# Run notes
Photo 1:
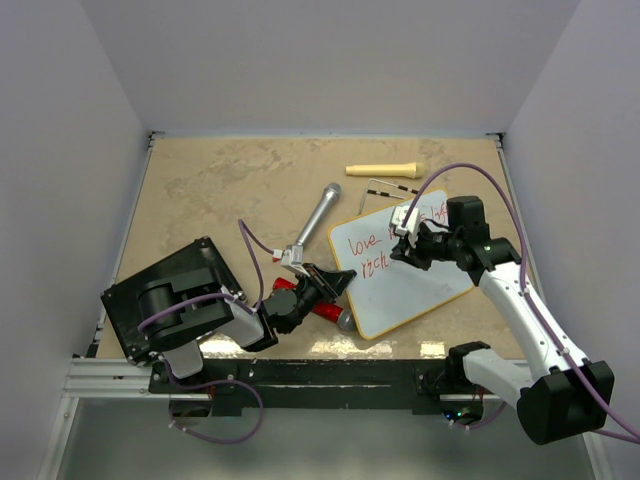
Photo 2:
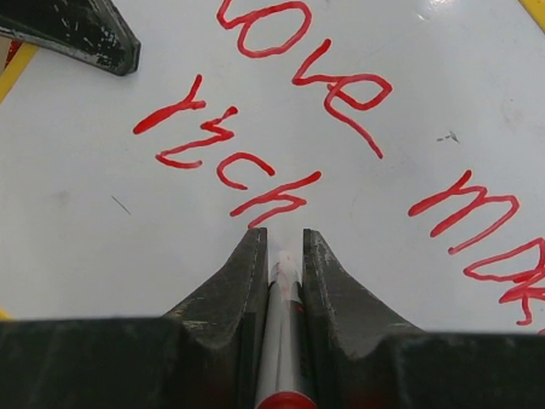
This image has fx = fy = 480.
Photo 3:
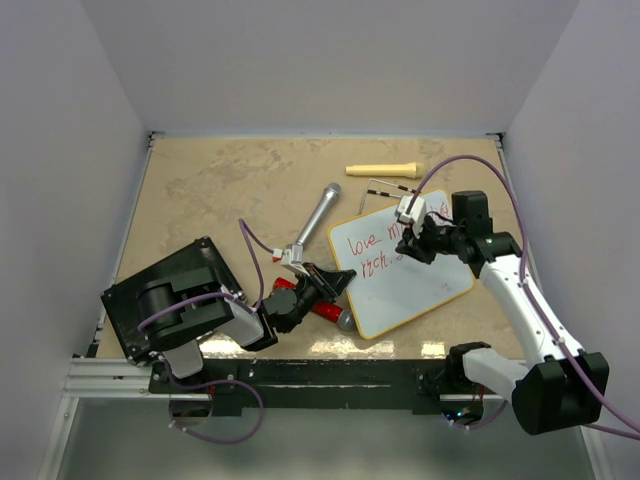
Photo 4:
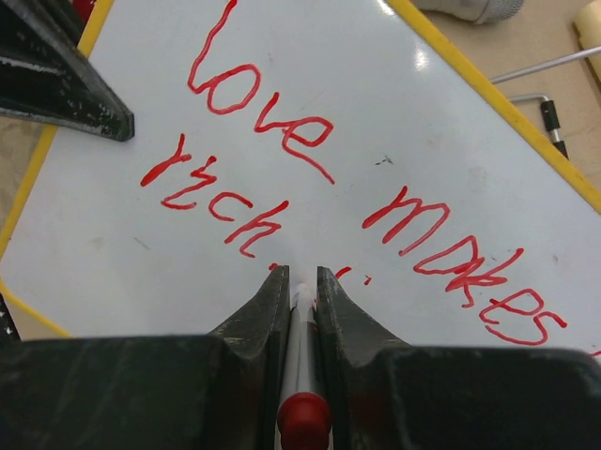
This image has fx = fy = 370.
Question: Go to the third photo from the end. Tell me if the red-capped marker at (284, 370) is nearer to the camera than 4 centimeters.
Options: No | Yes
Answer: No

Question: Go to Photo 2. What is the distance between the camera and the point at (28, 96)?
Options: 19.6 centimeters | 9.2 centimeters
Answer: 19.6 centimeters

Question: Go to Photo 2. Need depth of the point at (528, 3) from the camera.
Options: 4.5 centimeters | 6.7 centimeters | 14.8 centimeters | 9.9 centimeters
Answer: 14.8 centimeters

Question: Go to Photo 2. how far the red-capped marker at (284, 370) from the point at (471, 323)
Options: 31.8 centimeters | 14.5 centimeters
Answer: 14.5 centimeters

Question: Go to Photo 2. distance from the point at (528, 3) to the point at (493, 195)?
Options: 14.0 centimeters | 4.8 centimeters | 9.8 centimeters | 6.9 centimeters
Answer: 6.9 centimeters

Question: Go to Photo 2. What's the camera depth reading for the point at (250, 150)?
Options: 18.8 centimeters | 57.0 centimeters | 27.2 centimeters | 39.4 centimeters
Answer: 18.8 centimeters

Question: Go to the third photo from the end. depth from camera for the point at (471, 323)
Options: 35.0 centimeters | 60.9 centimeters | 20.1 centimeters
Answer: 20.1 centimeters

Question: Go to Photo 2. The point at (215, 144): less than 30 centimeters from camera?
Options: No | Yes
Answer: Yes

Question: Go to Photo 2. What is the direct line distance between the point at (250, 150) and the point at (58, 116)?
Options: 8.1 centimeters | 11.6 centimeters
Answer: 8.1 centimeters

